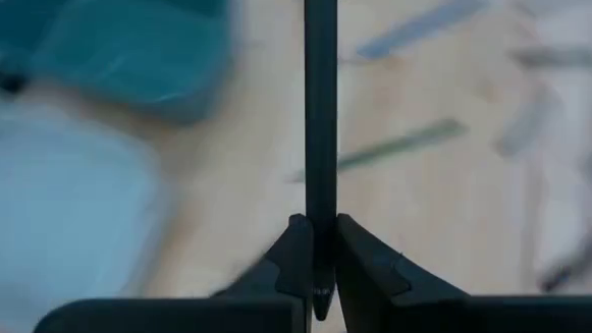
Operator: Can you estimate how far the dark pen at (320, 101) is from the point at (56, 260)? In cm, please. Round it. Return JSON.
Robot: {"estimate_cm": 28}
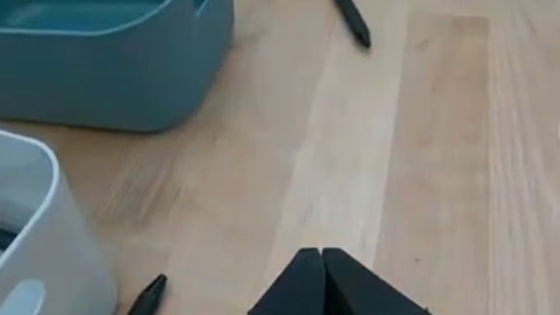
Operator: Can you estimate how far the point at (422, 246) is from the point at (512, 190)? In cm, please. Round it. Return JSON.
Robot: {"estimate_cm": 5}
